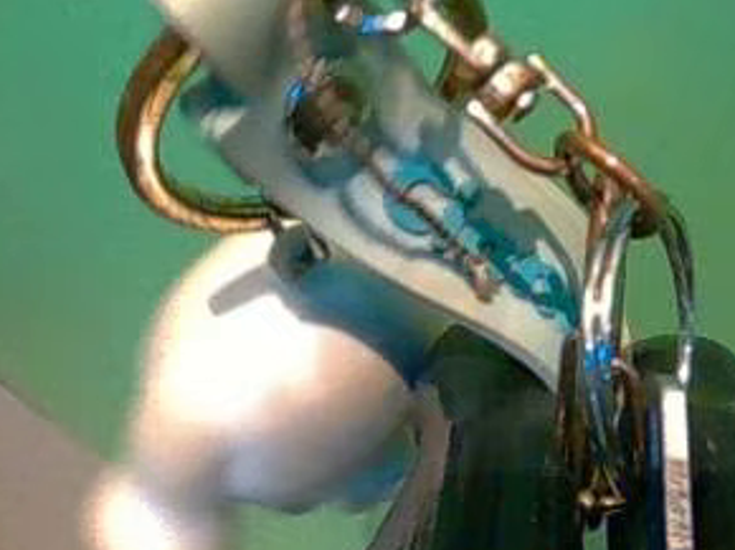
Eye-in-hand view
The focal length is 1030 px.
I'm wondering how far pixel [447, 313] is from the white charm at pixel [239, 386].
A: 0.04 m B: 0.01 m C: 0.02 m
C
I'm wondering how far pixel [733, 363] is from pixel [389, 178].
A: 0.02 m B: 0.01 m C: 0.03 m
C
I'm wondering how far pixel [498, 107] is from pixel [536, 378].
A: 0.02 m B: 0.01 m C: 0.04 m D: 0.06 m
A
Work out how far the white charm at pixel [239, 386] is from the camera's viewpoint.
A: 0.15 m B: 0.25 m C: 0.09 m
C
